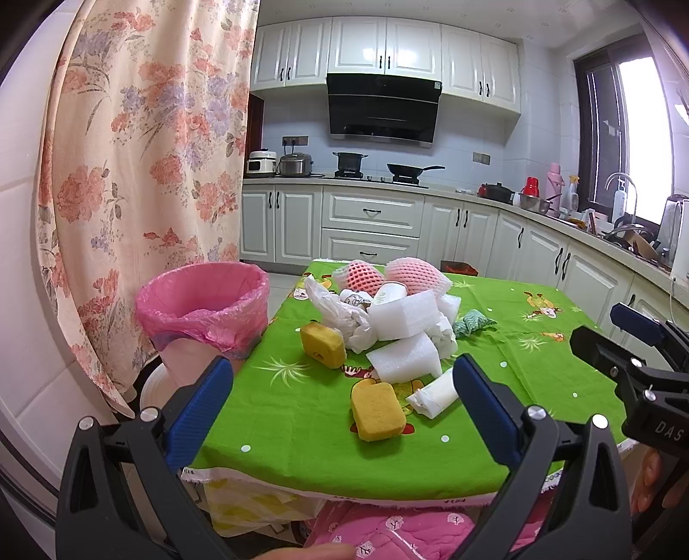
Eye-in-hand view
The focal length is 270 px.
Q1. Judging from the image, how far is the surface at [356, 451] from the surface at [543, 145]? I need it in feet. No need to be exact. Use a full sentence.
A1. The distance separating the surface at [356, 451] and the surface at [543, 145] is roughly 8 feet.

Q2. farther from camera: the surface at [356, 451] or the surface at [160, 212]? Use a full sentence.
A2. Of the surface at [356, 451] and the surface at [160, 212], the camera is farther from the surface at [160, 212].

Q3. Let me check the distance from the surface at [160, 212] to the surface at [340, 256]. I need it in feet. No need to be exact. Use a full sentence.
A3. Measured in 3D, the distance from the surface at [160, 212] to the surface at [340, 256] is 5 feet.

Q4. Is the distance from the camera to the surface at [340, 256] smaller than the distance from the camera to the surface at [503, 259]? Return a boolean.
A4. false

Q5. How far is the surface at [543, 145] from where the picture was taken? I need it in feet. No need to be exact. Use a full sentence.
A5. From the lens, the surface at [543, 145] is about 5 feet away.

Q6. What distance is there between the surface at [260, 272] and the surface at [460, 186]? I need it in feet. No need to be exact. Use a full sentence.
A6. The surface at [260, 272] and the surface at [460, 186] are 7 feet apart.

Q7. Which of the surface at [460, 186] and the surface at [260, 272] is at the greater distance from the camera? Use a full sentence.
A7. In terms of distance to the camera, between the surface at [460, 186] and the surface at [260, 272] the larger belongs to the surface at [460, 186].

